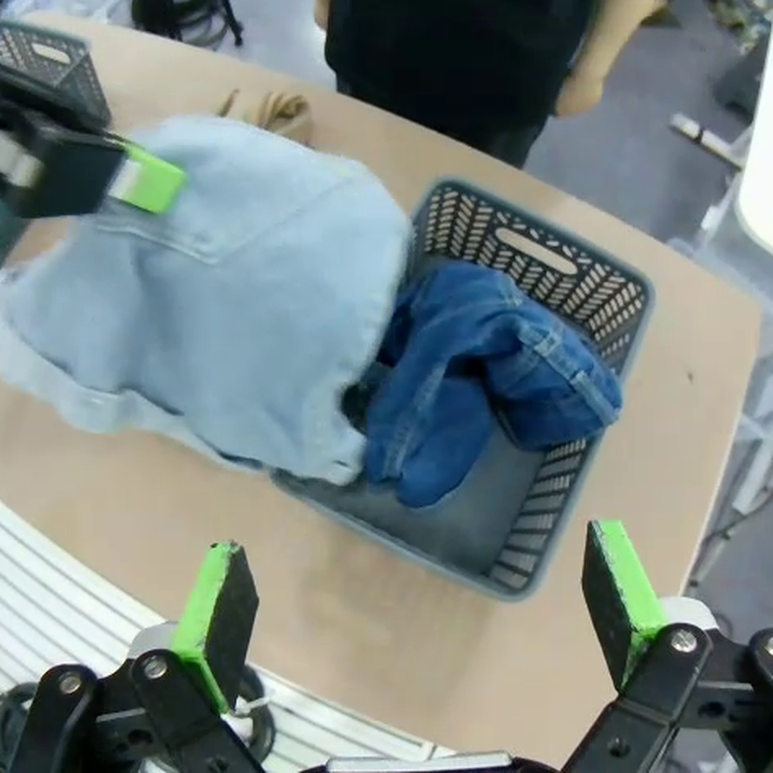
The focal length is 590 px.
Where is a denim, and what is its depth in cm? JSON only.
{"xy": [475, 353], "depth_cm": 42.2}
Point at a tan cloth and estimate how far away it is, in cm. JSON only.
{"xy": [284, 113], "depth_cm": 59.5}
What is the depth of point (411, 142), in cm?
64.4
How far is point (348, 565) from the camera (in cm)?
52.9
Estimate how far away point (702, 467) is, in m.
0.597
